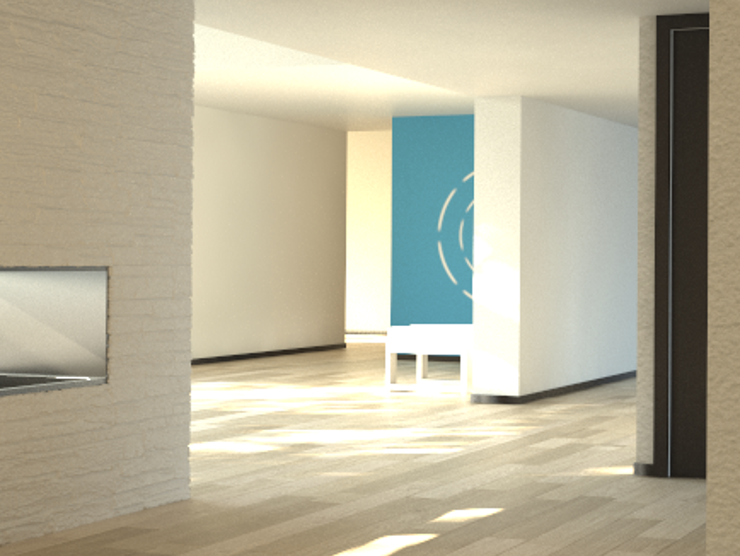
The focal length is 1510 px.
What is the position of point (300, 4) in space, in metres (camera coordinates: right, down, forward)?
(-0.28, -1.12, 6.21)

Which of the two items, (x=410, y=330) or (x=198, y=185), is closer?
(x=410, y=330)

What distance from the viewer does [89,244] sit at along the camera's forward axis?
5.30m

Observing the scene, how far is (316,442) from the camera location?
759 centimetres

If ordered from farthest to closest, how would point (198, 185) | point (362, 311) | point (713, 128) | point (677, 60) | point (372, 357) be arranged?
point (362, 311), point (372, 357), point (198, 185), point (677, 60), point (713, 128)

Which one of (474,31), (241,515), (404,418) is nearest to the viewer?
(241,515)

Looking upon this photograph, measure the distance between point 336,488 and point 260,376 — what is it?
5.81 metres

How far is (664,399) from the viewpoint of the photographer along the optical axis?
6281 millimetres

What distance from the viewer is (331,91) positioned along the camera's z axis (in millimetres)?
11681

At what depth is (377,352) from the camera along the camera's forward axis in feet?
48.7

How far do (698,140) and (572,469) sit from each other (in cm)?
153

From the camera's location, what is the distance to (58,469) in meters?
5.17

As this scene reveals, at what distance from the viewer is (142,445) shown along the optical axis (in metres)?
5.58

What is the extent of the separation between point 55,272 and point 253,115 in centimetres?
840

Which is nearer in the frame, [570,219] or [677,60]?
[677,60]

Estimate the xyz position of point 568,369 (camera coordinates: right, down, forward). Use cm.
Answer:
(137, 63, 1034)

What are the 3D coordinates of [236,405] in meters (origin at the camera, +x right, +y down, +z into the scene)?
(-0.82, 0.79, 9.53)

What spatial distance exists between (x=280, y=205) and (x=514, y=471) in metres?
8.00

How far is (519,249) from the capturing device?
9.49 metres

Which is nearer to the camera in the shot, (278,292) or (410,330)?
(410,330)

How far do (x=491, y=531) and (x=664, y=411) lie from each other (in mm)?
1471

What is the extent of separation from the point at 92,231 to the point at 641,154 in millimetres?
2366

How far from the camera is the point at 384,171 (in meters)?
18.0
